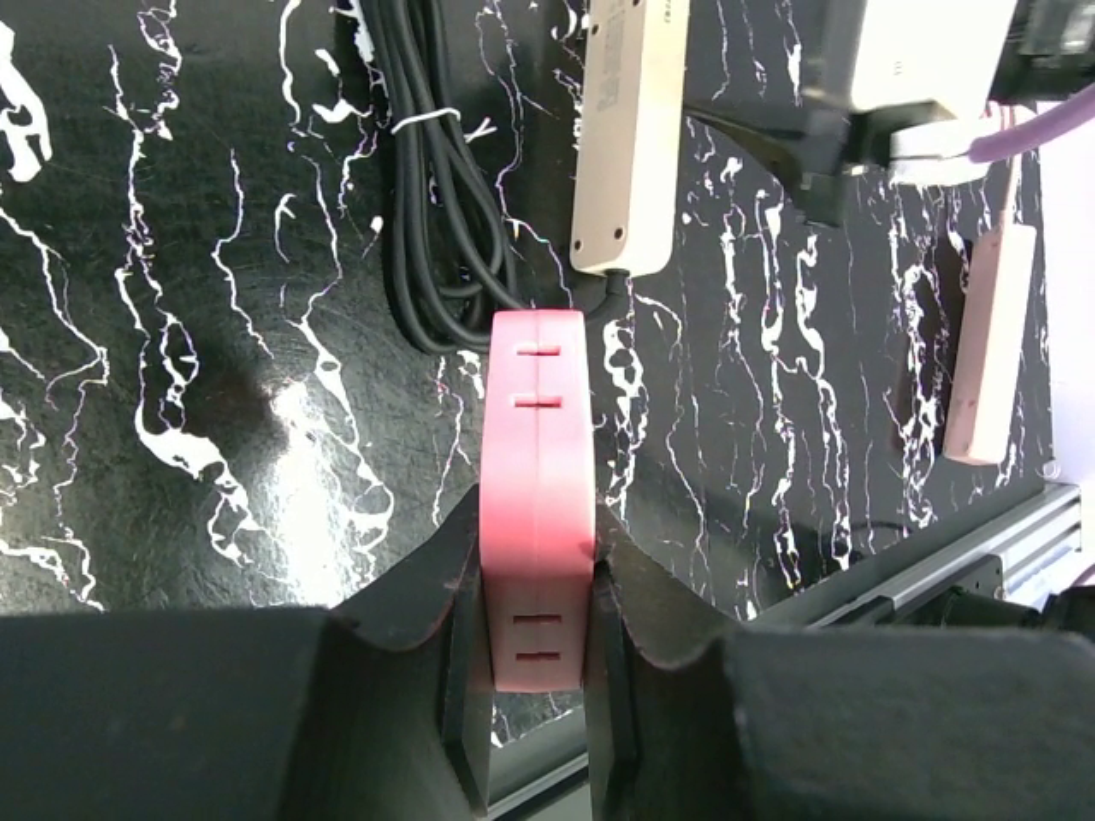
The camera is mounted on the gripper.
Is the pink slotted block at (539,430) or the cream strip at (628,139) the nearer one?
The pink slotted block.
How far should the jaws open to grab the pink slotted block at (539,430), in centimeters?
I'd estimate 1.8 centimeters.
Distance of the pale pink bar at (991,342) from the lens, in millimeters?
Looks like 536 millimeters.
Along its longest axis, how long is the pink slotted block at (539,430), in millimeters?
That's around 68 millimeters.
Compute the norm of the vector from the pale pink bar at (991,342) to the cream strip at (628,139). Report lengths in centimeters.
Roughly 39.7 centimeters.
